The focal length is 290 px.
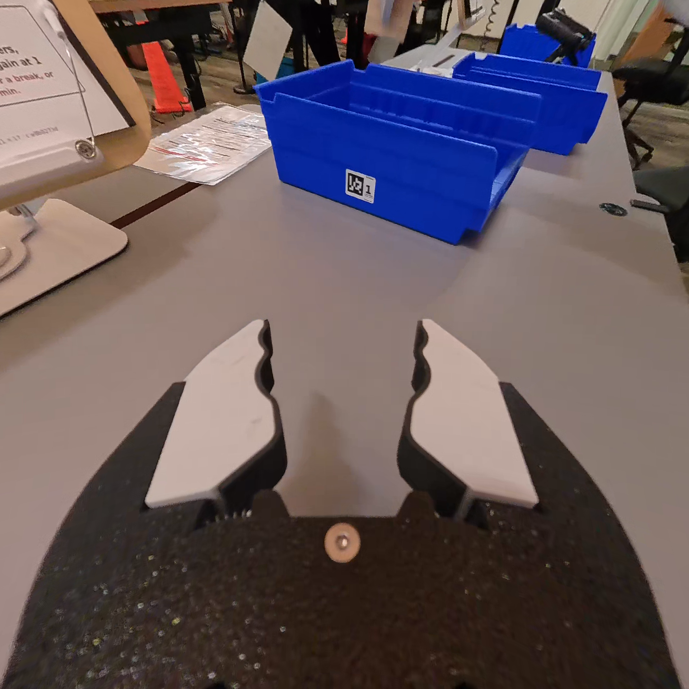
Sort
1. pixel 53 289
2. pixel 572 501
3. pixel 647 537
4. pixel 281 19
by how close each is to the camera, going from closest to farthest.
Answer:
pixel 572 501 < pixel 647 537 < pixel 53 289 < pixel 281 19

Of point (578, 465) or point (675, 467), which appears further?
point (675, 467)

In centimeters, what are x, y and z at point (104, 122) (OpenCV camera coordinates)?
(-18.8, -17.4, 22.6)

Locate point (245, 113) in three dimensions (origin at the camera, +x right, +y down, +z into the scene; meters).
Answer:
(-0.193, -0.453, 0.568)

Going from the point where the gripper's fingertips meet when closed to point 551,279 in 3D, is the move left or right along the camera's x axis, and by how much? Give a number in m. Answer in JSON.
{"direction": "right", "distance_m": 0.221}

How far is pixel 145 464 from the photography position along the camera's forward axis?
6.5 centimetres

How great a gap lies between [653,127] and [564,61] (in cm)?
355.4

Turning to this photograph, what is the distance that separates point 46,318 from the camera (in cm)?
24.7

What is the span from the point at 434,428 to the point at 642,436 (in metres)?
0.24

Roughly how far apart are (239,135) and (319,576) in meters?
0.64

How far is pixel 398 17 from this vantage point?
263 mm

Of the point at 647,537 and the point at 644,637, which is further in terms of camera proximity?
the point at 647,537

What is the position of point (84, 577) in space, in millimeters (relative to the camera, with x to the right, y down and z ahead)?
(-43, 39, 48)

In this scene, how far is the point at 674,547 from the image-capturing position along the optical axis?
16.7 cm

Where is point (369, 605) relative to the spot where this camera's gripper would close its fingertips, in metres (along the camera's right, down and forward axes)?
(0.004, 0.049, -0.101)

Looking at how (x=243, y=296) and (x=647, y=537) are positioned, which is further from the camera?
(x=243, y=296)

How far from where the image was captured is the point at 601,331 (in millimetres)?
267

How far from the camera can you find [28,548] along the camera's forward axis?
6.05 inches

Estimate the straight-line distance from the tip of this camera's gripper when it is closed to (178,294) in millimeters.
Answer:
205

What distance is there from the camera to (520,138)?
387mm

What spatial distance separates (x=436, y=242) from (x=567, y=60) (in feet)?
3.36

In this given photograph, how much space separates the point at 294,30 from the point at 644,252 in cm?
341.4

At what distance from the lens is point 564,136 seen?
57.0cm

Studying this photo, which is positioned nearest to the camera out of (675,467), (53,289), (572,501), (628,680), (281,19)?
(628,680)

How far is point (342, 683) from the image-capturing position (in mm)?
36

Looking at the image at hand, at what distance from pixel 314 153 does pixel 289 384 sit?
29.0 centimetres

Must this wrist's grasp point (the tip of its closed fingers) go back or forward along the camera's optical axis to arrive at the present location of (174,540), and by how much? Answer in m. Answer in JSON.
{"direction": "back", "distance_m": 0.090}
